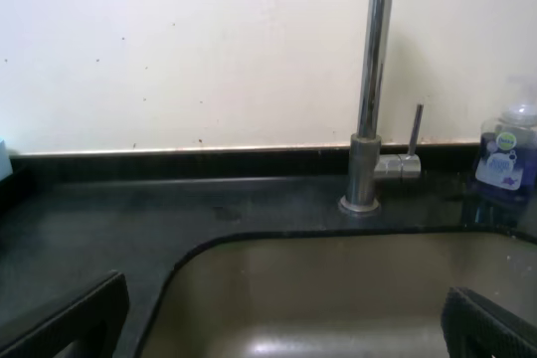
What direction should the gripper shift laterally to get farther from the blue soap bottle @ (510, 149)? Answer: left
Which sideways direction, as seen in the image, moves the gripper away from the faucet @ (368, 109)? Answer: left
